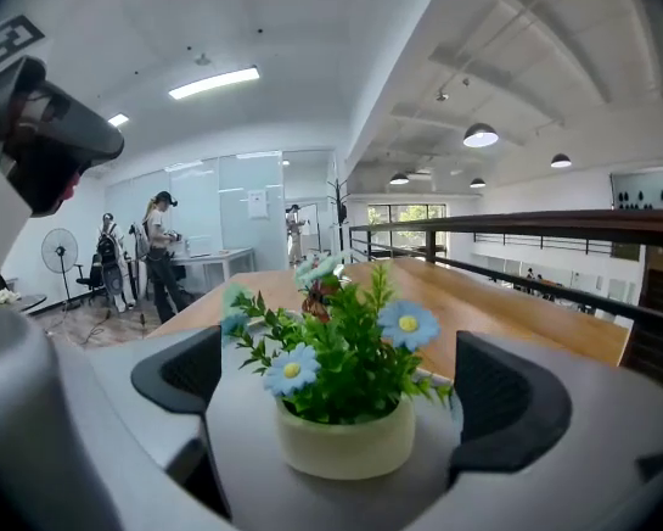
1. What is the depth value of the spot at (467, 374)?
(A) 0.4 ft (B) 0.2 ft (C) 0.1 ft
(A)
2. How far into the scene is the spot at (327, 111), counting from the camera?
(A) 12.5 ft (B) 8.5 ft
(B)
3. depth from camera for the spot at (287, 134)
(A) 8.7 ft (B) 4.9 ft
(A)
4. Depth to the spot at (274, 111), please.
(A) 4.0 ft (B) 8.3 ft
(B)
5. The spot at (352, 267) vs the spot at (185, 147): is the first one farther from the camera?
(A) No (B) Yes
(A)
